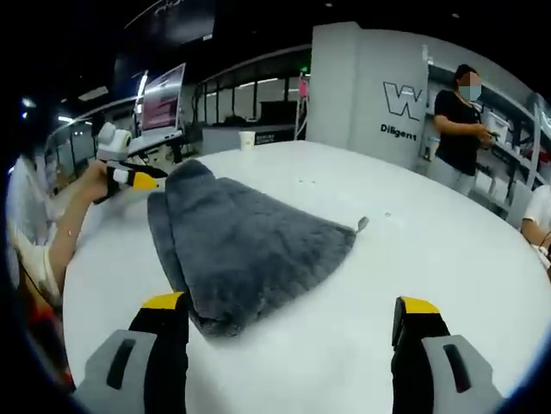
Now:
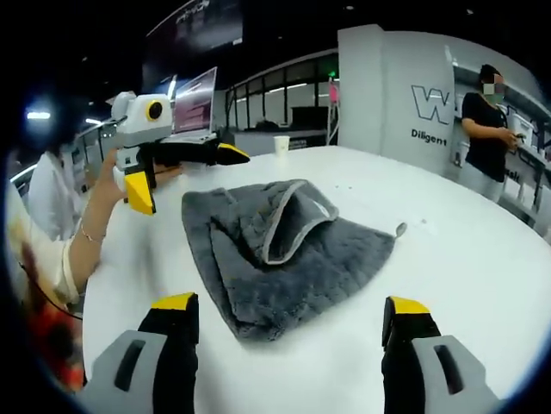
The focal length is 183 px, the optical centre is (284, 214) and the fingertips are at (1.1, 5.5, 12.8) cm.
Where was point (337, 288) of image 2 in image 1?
[295, 282]
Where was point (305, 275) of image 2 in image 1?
[263, 270]
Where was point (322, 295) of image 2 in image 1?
[279, 289]
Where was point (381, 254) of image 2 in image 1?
[342, 247]
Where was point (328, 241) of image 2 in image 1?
[288, 237]
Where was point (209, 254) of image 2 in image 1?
[172, 253]
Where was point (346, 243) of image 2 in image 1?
[306, 238]
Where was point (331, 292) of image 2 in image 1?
[288, 287]
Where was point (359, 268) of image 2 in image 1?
[318, 262]
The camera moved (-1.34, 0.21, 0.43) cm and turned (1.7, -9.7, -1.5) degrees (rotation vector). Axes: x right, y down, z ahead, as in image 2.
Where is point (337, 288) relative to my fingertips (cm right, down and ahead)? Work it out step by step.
In image 1: (295, 282)
Lens distortion: too large to triangulate
Estimated depth: about 16.9 cm
Right of the camera: about 5.4 cm
Down from the camera: about 7.5 cm
From the fingertips = (right, down, depth) - fingertips = (5.4, 7.5, 16.9) - (1.1, 5.5, 12.8) = (4.3, 2.0, 4.1) cm
Would closing now pinch that exact spot? no
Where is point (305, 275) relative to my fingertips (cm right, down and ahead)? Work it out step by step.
In image 1: (263, 270)
Lens distortion: too large to triangulate
Estimated depth: about 16.0 cm
Right of the camera: about 1.9 cm
Down from the camera: about 5.6 cm
From the fingertips = (right, down, depth) - fingertips = (1.9, 5.6, 16.0) - (1.1, 5.5, 12.8) = (0.8, 0.1, 3.2) cm
Would closing now pinch that exact spot? no
